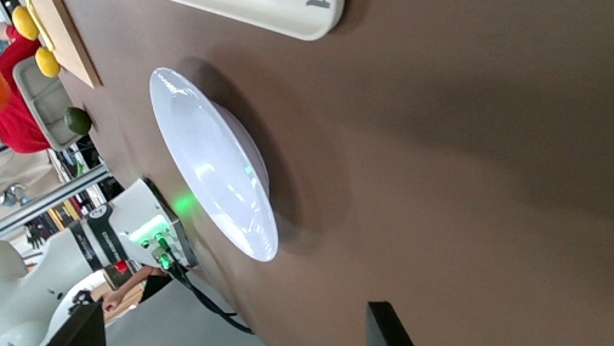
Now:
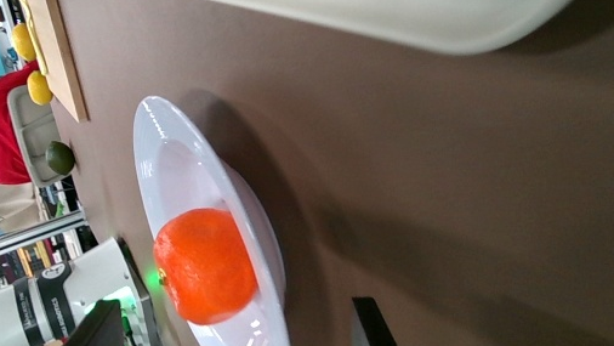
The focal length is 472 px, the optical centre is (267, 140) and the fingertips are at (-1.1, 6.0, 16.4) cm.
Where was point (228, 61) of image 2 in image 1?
[207, 38]
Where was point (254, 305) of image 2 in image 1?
[250, 194]
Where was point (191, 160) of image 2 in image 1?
[194, 106]
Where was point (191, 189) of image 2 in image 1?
[197, 126]
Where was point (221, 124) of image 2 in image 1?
[209, 80]
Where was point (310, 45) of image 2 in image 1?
[251, 30]
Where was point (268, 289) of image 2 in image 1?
[257, 184]
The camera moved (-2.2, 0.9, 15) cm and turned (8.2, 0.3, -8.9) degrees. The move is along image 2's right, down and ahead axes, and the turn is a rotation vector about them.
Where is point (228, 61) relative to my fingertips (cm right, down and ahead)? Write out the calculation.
Match in image 1: (207, 38)
Lens distortion: small
Corrected for the turn = (207, 38) rotated by (-8.2, -0.3, 8.9) degrees = (217, 99)
Shift in y = 99 - 61 = 38 px
Pixels from centre = 99 - 140 = -41 px
Depth = (focal length × move down - pixels from centre × move ahead) / shift = (472 × 0.9 - (-41) × 15) / 38 = (424.8 - (-615)) / 38 = 1039.8 / 38 = 27.4 cm
Right of the camera = (x - centre x) × depth / focal length = (228 - 267) × 27.4 / 472 = -2.3 cm
Down from the camera = (y - centre y) × depth / focal length = (61 - 140) × 27.4 / 472 = -4.6 cm
Offset = (right, down, depth) - fingertips = (-2.3, -4.6, 27.4) - (-1.1, 6.0, 16.4) = (-1.2, -10.6, 11.0) cm
Between the fingers? no
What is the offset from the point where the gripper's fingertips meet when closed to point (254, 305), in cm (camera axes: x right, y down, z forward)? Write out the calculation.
Match in image 1: (250, 194)
Lens distortion: small
Corrected for the turn = (250, 194) rotated by (-8.2, -0.3, 8.9) degrees = (233, 260)
Shift in y = 260 - 305 = -45 px
Pixels from centre = 260 - 140 = 120 px
Depth = (focal length × move down - pixels from centre × move ahead) / shift = (472 × 0.9 - 120 × 15) / (-45) = (424.8 - 1800) / (-45) = -1375.2 / (-45) = 30.6 cm
Right of the camera = (x - centre x) × depth / focal length = (254 - 267) × 30.6 / 472 = -0.8 cm
Down from the camera = (y - centre y) × depth / focal length = (305 - 140) × 30.6 / 472 = 10.7 cm
Offset = (right, down, depth) - fingertips = (-0.8, 10.7, 30.6) - (-1.1, 6.0, 16.4) = (0.3, 4.7, 14.2) cm
Between the fingers? no
